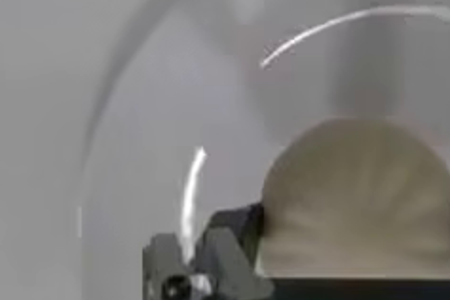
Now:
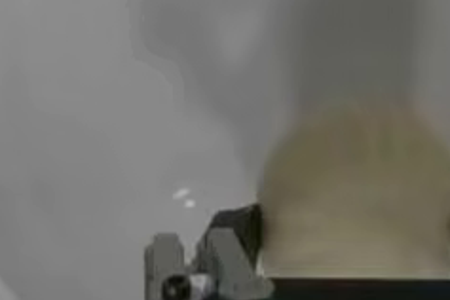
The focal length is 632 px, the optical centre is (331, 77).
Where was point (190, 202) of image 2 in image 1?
out of view
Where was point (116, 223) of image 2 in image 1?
out of view
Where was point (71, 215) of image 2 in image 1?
out of view
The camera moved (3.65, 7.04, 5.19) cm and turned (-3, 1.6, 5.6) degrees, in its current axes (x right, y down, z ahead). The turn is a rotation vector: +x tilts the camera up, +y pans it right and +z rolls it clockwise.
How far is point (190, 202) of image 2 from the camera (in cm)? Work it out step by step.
Same point in image 1: out of view, so can't triangulate
Estimated depth ≈ 26.6 cm
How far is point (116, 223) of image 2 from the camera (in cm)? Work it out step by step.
Same point in image 1: out of view, so can't triangulate
Estimated depth ≈ 26.2 cm
